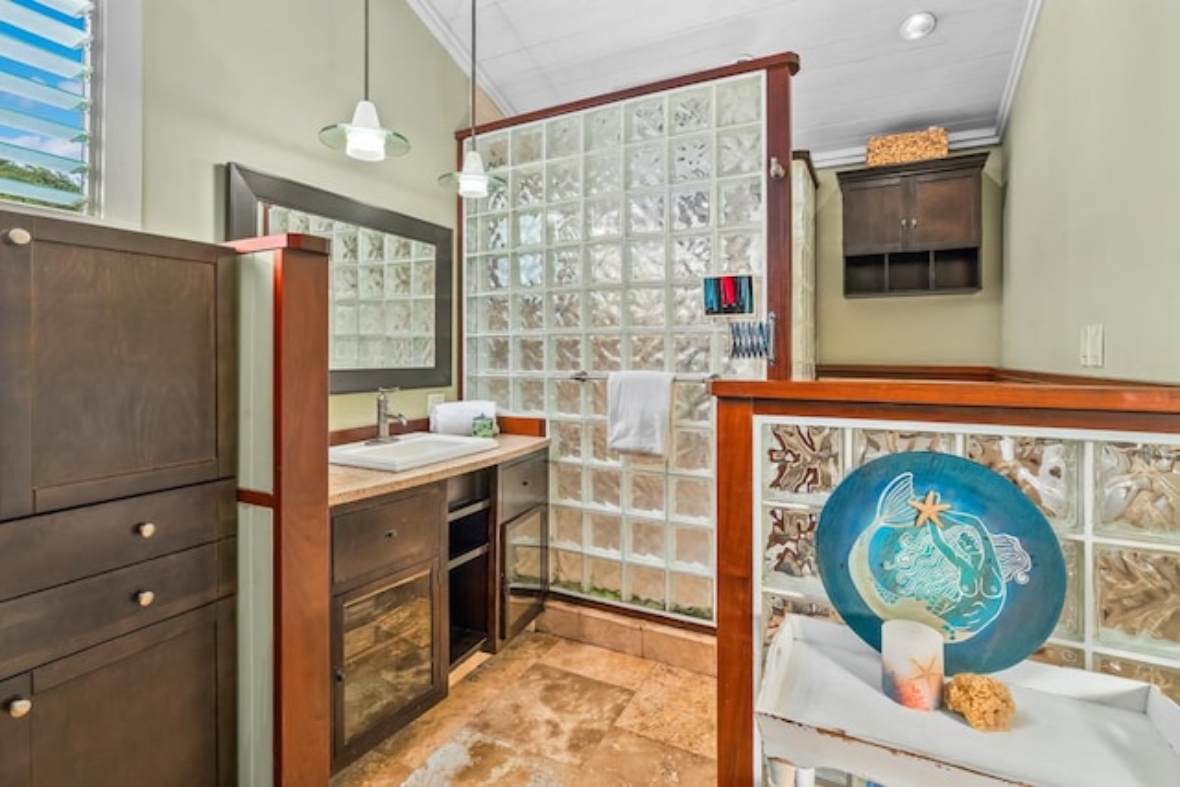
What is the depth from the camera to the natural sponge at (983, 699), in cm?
78.5
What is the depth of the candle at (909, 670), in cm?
82.5
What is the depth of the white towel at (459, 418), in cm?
248.2
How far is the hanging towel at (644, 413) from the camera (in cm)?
219.3
